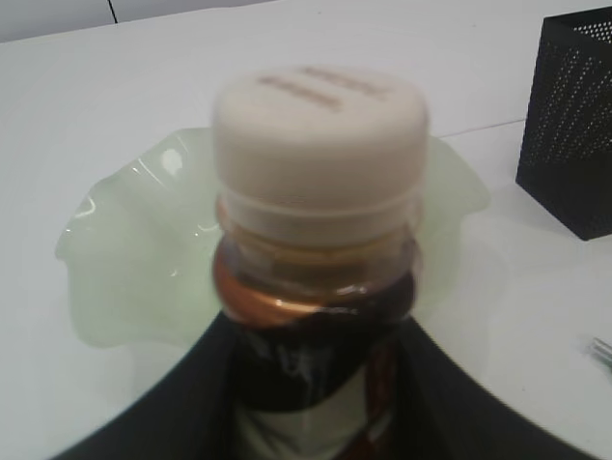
pixel [400, 94] depth (from camera): 44.8 centimetres.
proximity winner pixel [207, 264] vs pixel [440, 402]: Pixel [440, 402].
more distant: pixel [153, 270] or pixel [411, 75]: Pixel [411, 75].
pixel [469, 117] depth from viewpoint: 41.8 centimetres.
pixel [233, 343] distance from lens: 9.8 centimetres.
